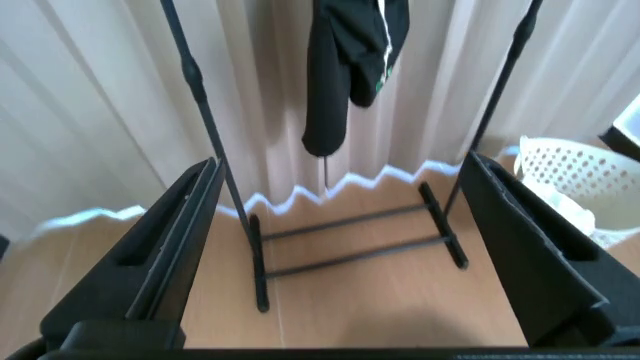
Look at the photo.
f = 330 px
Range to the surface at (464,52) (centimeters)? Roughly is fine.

Around 105 cm

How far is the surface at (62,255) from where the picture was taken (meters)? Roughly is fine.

Around 1.34 m

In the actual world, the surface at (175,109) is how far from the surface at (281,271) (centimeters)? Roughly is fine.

Around 70 cm

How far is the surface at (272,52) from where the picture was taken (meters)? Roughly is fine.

Around 0.93 m

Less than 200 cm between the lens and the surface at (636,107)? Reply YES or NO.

YES

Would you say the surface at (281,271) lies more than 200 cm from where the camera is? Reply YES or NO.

NO

